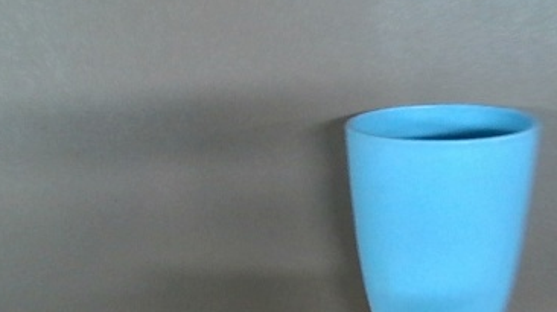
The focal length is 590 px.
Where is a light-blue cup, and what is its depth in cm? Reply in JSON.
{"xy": [439, 169], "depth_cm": 22.5}
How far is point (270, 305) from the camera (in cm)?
31.1
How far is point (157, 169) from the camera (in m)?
0.296
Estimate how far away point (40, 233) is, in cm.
31.1
